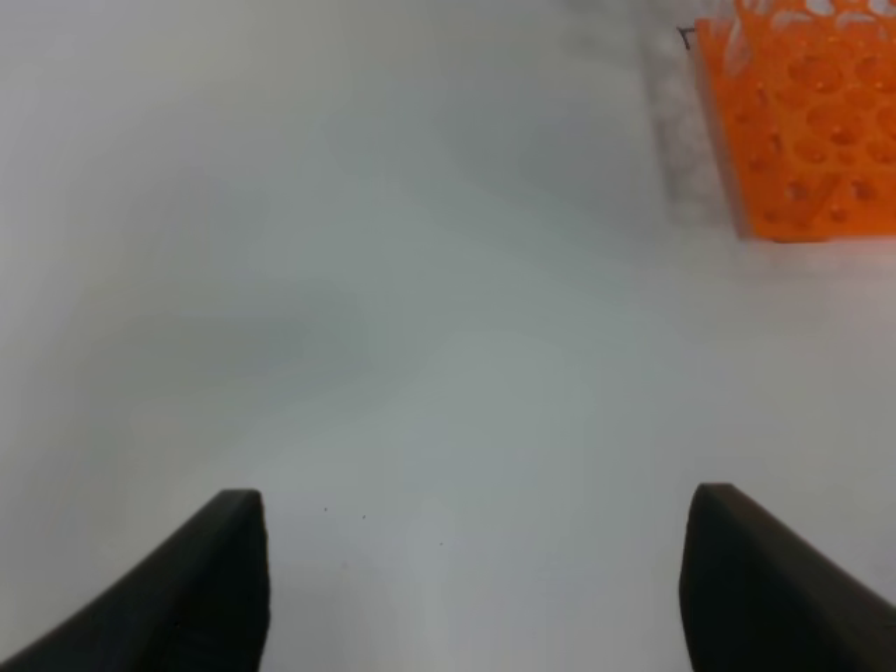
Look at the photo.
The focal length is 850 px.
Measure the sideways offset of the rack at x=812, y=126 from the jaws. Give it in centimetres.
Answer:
Right by 17.5 centimetres
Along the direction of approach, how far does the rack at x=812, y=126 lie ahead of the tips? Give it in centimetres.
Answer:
32.8 centimetres
